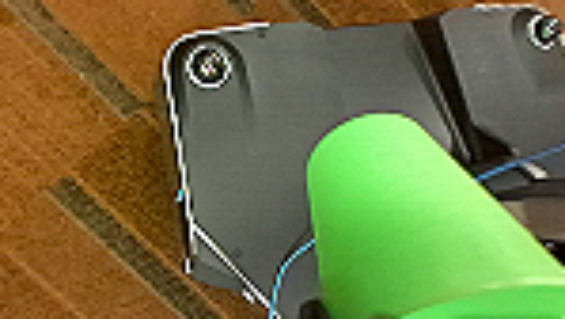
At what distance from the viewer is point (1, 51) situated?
24.67 inches

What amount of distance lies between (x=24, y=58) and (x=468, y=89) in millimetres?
771

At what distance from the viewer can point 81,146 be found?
2.121 ft

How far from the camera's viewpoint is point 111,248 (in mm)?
646

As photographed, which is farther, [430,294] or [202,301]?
[202,301]

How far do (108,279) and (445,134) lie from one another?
641mm

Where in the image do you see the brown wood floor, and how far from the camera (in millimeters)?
[51, 131], 636 millimeters

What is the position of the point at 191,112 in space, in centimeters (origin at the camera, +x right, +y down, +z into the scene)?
(-10.8, -5.6, 40.6)

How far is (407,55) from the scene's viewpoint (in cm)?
53.0

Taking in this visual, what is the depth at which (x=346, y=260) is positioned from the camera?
12.8 centimetres

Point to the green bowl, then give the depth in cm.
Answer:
[419,233], 11.2 cm

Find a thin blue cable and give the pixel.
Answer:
[282, 275]

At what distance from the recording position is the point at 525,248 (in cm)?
10.2

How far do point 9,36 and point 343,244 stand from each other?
0.779 m

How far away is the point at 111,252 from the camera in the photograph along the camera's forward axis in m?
0.646

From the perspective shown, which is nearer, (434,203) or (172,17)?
(434,203)

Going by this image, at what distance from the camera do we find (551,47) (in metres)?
0.584

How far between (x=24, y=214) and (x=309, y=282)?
0.553 m

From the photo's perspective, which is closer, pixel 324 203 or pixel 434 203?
pixel 434 203

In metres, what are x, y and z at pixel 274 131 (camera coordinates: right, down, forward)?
(-0.010, -0.035, 0.428)
